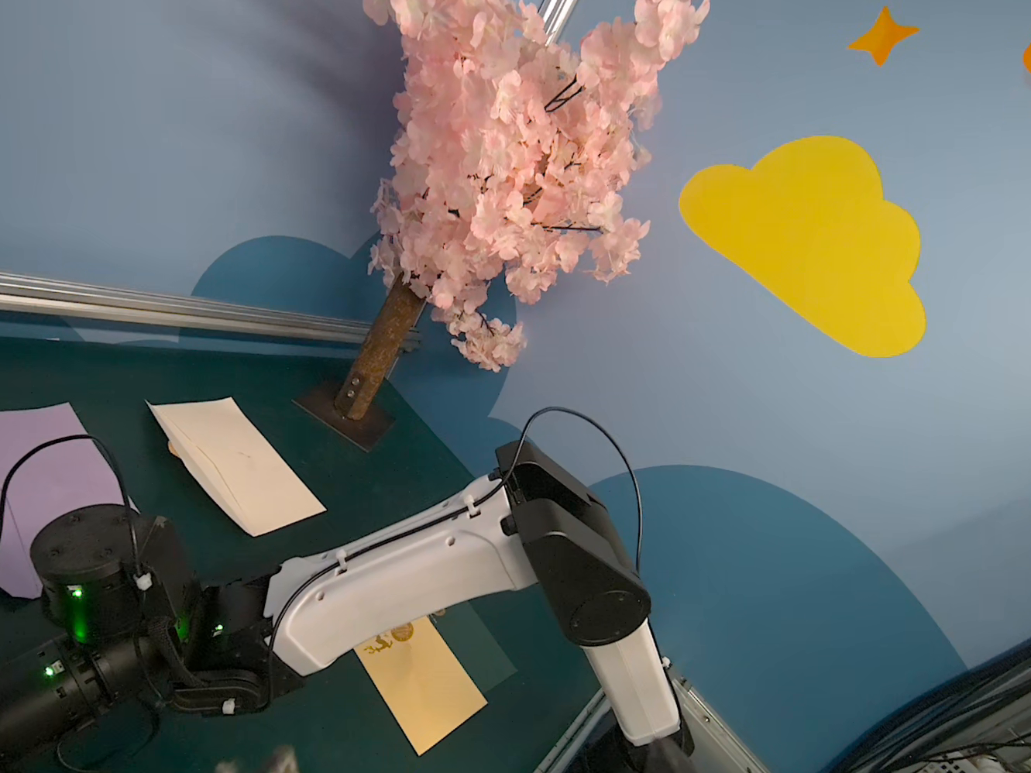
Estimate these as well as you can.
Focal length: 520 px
How far into the scene is the paper at 217,442, counting from the camera (cm)? -> 63.7
Tell me how long the paper at 217,442 is, end to end. Measure in cm. -> 20.1
